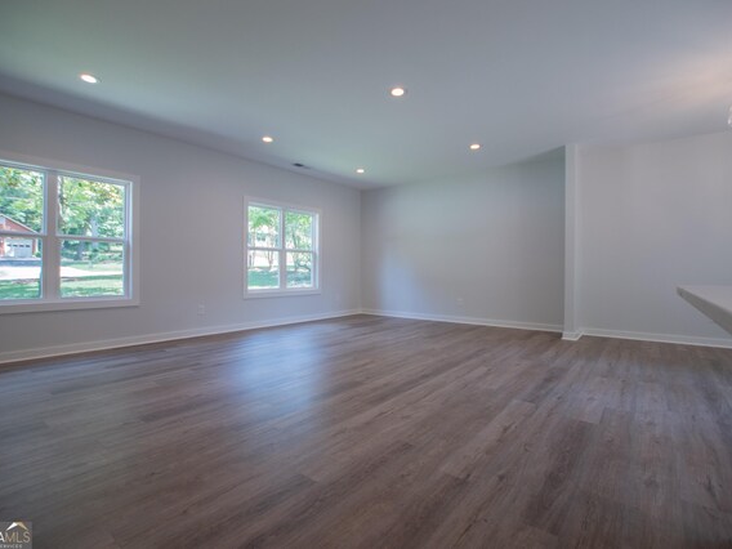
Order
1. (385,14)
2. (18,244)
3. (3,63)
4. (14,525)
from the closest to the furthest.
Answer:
(14,525), (385,14), (3,63), (18,244)

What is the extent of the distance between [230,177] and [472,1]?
423 cm

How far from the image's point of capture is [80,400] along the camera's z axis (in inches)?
100

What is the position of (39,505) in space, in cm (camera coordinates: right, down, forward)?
(-133, 94, 143)

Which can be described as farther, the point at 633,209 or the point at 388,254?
the point at 388,254

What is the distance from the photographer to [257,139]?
4.74 m

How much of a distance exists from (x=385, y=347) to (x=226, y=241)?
9.65 ft

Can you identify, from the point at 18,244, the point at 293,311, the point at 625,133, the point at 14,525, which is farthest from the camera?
the point at 293,311

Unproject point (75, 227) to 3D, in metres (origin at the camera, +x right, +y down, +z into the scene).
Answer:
(-3.39, -0.55, 4.09)

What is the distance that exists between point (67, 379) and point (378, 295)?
545 cm

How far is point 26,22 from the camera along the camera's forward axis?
8.10 feet

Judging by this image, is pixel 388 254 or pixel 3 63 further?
pixel 388 254

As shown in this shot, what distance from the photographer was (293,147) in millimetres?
5031

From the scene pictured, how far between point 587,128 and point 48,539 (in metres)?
5.53

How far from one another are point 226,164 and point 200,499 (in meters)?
4.94

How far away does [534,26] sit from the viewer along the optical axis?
2488 mm

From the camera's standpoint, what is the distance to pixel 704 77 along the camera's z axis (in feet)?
10.4

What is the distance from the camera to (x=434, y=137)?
4627mm

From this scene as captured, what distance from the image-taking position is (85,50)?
9.10ft

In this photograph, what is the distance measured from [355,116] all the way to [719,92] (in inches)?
140

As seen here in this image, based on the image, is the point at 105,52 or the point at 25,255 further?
the point at 25,255

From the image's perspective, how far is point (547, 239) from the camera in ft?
18.2

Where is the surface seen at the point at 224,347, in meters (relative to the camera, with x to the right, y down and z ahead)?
(-1.73, 0.89, 4.33)
